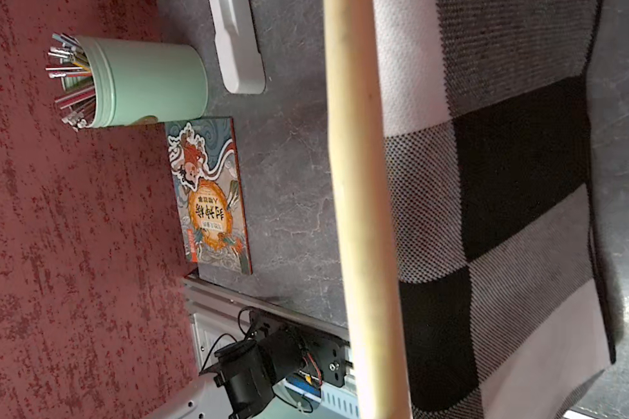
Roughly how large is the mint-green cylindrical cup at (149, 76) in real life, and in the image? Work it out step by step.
Real size ≈ 14.9 cm
Edges: (93, 81), (205, 72)
Size in the image = √((205 - 93)² + (81 - 72)²) = 112 px
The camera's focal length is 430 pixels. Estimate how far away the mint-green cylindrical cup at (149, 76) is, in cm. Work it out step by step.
Distance from the camera = focal length × real size / size in the image = 430 × 14.9 / 112 = 57.2 cm
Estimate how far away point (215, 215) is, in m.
0.715
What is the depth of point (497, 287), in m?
0.261
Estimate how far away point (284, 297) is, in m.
0.663
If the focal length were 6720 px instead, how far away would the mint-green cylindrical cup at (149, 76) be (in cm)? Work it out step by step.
Distance from the camera = focal length × real size / size in the image = 6720 × 14.9 / 112 = 894.0 cm
